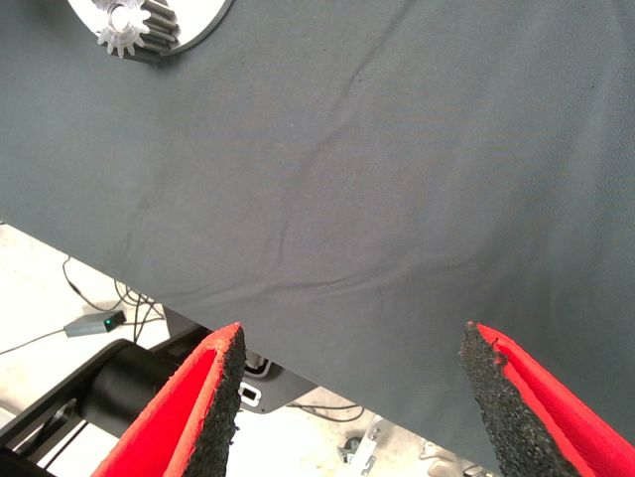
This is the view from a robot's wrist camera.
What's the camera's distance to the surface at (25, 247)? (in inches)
approximately 59.8 inches

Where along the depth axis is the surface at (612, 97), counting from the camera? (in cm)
approximately 20.1 centimetres

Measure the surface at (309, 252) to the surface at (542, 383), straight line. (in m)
approximately 0.202 metres

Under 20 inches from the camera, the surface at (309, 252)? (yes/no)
yes

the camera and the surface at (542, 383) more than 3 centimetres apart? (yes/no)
yes

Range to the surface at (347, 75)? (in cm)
approximately 23.0 centimetres

